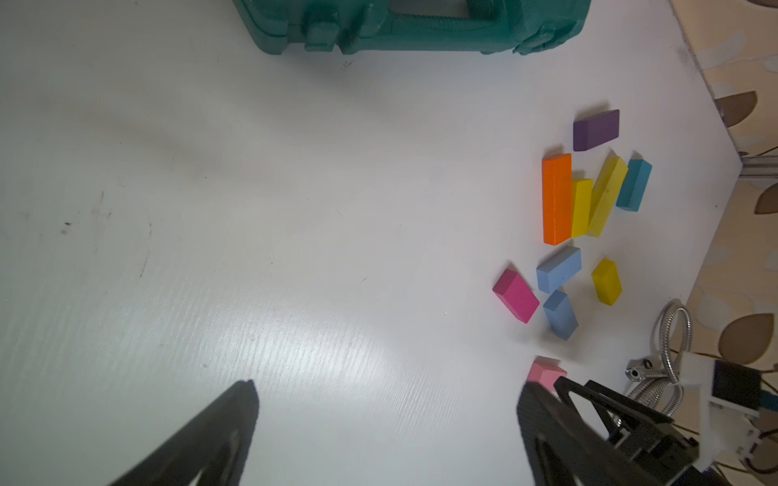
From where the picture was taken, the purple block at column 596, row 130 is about 0.29 metres away.
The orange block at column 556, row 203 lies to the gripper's right.
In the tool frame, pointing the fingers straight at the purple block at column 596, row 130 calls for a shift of 0.23 metres right and 0.06 metres up.
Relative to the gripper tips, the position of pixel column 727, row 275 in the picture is higher.
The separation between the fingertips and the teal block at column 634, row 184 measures 0.43 metres.
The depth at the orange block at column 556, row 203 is 0.29 metres.
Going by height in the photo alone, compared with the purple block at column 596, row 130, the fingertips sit lower.
